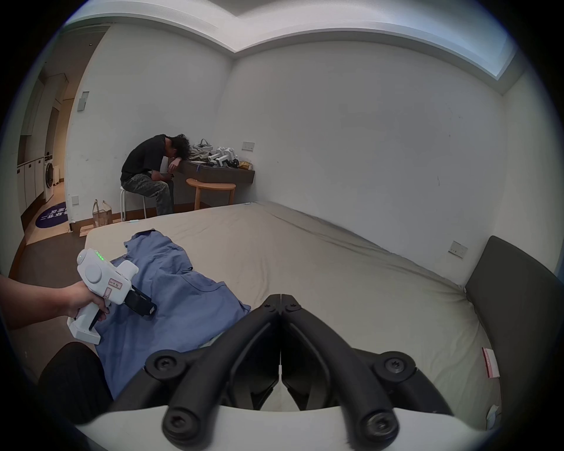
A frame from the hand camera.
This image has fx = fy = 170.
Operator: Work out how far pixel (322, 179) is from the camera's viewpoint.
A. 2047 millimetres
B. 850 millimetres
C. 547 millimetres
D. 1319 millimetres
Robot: D. 1319 millimetres
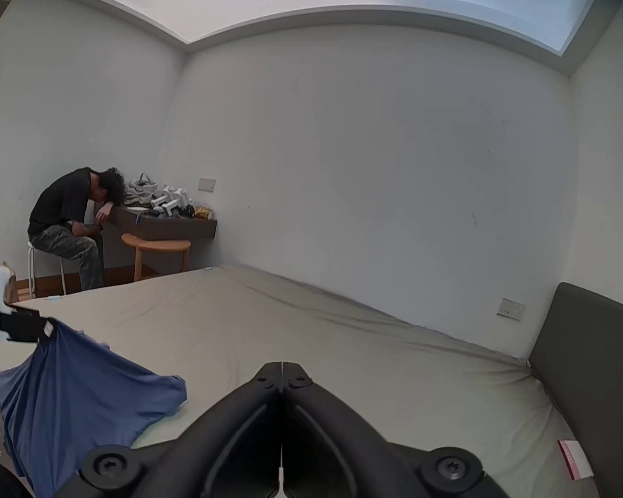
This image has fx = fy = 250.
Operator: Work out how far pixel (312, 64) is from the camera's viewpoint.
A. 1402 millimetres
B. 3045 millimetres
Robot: A. 1402 millimetres
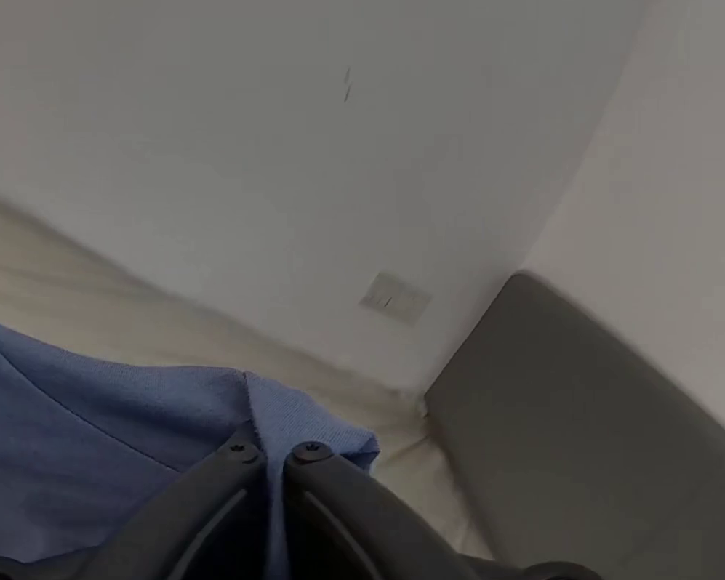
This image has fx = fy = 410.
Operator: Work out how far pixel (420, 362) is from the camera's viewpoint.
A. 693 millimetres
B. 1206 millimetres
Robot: B. 1206 millimetres
